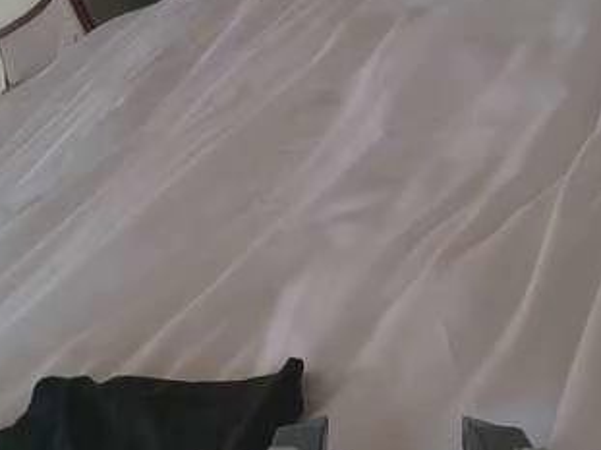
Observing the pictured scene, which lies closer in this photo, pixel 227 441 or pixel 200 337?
pixel 227 441

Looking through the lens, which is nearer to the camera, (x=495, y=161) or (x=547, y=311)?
(x=547, y=311)

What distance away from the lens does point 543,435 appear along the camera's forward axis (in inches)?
8.60

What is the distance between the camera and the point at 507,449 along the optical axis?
16.6cm

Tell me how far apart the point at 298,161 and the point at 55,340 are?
0.194 m

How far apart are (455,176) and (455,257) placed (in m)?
0.086

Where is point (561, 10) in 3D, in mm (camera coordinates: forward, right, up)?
(489, 170, 140)

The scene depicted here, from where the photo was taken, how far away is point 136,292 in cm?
48.6

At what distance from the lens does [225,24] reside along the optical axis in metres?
1.012

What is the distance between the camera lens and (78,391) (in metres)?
0.397

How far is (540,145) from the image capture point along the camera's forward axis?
0.365 meters

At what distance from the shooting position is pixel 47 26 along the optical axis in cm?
368.3

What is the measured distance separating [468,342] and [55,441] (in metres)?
0.219

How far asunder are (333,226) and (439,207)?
0.072 metres

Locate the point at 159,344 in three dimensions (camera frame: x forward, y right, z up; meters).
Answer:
(0.418, -0.076, -0.066)

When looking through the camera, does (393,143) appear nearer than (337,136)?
Yes

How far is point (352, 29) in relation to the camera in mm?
677

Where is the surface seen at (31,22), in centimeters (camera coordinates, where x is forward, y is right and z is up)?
(369.6, -124.2, 94.2)

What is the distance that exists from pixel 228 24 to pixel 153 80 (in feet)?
0.438

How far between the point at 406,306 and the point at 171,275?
211mm

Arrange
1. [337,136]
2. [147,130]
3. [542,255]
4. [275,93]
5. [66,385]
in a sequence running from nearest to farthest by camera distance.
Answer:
[542,255] → [66,385] → [337,136] → [275,93] → [147,130]

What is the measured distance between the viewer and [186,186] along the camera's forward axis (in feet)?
1.885

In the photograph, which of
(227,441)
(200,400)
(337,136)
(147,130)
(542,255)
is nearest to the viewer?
(542,255)
